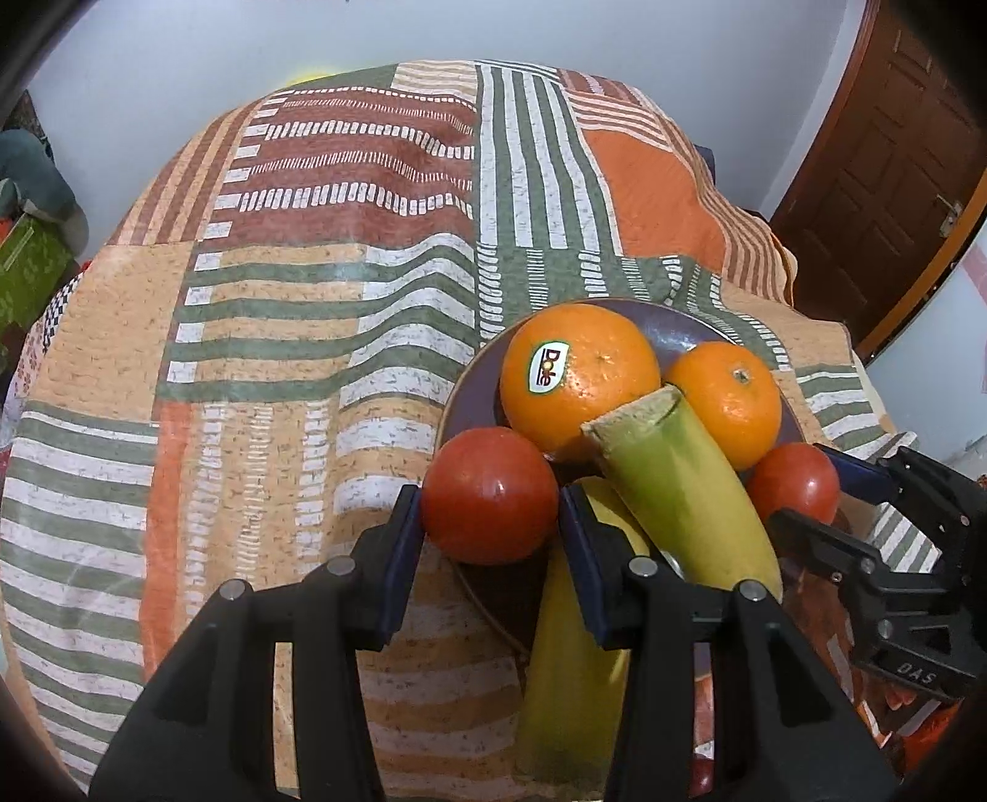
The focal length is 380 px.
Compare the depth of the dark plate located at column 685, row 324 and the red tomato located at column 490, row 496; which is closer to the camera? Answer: the red tomato
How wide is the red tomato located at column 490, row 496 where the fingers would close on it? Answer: 0.042 m
